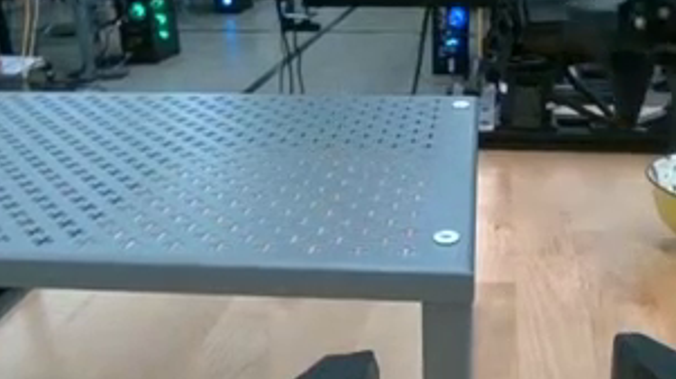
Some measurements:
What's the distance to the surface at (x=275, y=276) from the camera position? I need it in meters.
roughly 0.244 metres
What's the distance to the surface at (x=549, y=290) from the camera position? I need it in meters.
roughly 0.492 metres
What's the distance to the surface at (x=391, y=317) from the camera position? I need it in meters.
roughly 0.473 metres
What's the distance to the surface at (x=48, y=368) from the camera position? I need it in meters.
roughly 0.450 metres
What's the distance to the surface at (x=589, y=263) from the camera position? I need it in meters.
roughly 0.527 metres
